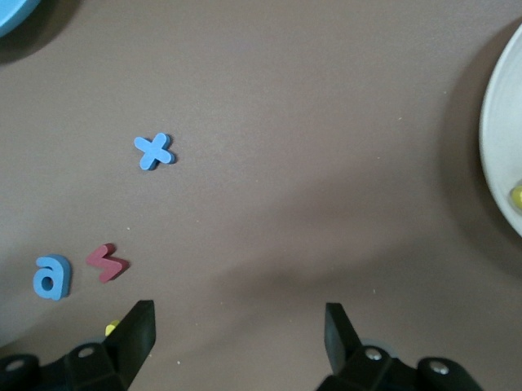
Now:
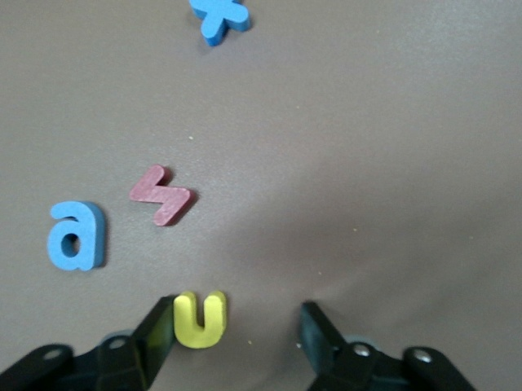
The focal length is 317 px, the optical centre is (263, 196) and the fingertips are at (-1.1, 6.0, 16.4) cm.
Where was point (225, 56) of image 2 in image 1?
[154, 178]
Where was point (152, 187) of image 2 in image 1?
[100, 259]
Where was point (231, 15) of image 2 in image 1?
[160, 157]
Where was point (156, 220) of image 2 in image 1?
[101, 278]
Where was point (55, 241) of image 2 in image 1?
[38, 280]
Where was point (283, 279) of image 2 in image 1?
[181, 314]
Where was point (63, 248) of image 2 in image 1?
[42, 285]
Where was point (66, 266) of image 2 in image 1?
[44, 296]
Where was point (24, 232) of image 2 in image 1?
[18, 272]
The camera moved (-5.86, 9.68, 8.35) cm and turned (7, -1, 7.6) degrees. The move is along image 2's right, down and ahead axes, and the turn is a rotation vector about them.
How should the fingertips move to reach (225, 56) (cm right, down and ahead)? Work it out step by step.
Match in image 1: (154, 178)
Lens distortion: small
With the camera's turn undone = (154, 178) rotated by (-7, 1, -7.6) degrees = (161, 231)
Parallax in y = 231 - 56 = 175 px
Pixels from centre = 231 - 196 = 35 px
Depth = (focal length * move down - pixels from centre * move ahead) / parallax = (317 * 9.68 - 35 * 8.35) / 175 = (3068.56 - 292.25) / 175 = 2776.31 / 175 = 15.9 cm
Right of the camera = (x - centre x) * depth / focal length = (225 - 263) * 15.9 / 317 = -1.9 cm
Down from the camera = (y - centre y) * depth / focal length = (56 - 196) * 15.9 / 317 = -7.0 cm
Offset = (right, down, depth) - fingertips = (-1.9, -7.0, 15.9) - (-1.1, 6.0, 16.4) = (-0.8, -13.0, -0.5) cm
Would closing now pinch that exact spot? no
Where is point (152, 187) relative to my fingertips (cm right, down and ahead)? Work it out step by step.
Match in image 1: (100, 259)
Lens distortion: small
With the camera's turn undone = (100, 259) rotated by (-7, 1, -7.6) degrees = (114, 321)
Parallax in y = 321 - 187 = 134 px
Pixels from centre = 321 - 196 = 125 px
Depth = (focal length * move down - pixels from centre * move ahead) / parallax = (317 * 9.68 - 125 * 8.35) / 134 = (3068.56 - 1043.75) / 134 = 2024.81 / 134 = 15.1 cm
Right of the camera = (x - centre x) * depth / focal length = (152 - 263) * 15.1 / 317 = -5.3 cm
Down from the camera = (y - centre y) * depth / focal length = (187 - 196) * 15.1 / 317 = -0.4 cm
Offset = (right, down, depth) - fingertips = (-5.3, -0.4, 15.1) - (-1.1, 6.0, 16.4) = (-4.2, -6.4, -1.3) cm
Would closing now pinch that exact spot? no
